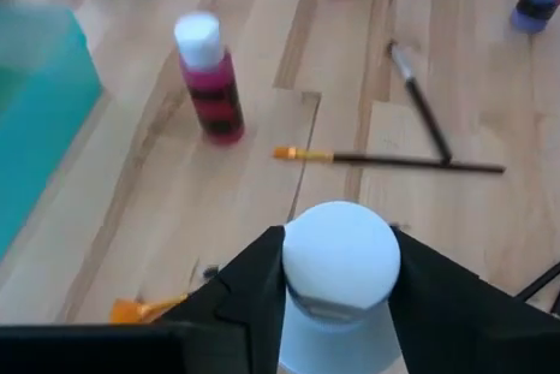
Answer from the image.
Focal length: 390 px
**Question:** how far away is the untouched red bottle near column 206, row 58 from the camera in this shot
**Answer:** 9.2 inches from the camera.

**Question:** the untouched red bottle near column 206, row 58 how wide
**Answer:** I'd estimate 1.2 inches.

